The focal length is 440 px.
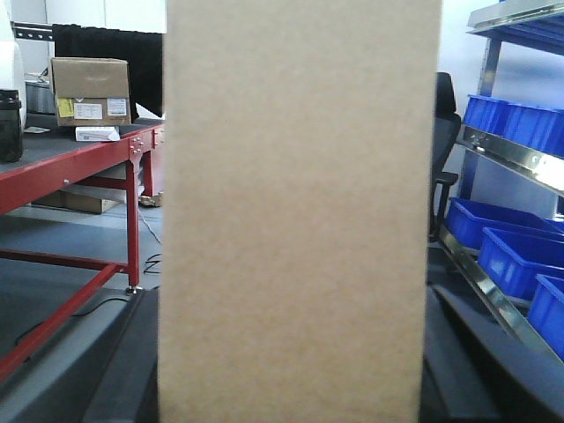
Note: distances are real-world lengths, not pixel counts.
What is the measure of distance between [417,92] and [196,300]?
0.175ft

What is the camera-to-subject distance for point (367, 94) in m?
0.078

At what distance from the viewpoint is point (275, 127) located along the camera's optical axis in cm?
8.0

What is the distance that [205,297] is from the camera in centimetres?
7.8

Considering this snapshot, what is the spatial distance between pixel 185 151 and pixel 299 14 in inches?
1.24

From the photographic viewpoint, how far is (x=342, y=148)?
8.0cm

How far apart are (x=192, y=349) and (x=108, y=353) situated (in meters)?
0.016

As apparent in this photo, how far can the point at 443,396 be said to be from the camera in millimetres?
71

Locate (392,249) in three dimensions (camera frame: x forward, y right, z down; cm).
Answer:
(7.8, 2.0, 0.9)

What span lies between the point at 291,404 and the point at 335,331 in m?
0.015

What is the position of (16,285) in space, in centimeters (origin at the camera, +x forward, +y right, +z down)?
(187.1, -113.0, 37.4)

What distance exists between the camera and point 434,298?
95mm

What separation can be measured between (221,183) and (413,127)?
3.5cm

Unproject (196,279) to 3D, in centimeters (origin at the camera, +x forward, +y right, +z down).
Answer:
(7.7, -1.5, 1.5)

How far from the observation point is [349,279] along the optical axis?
8.1 cm

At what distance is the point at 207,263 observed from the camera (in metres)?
0.078

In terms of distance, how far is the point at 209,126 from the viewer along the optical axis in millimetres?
78
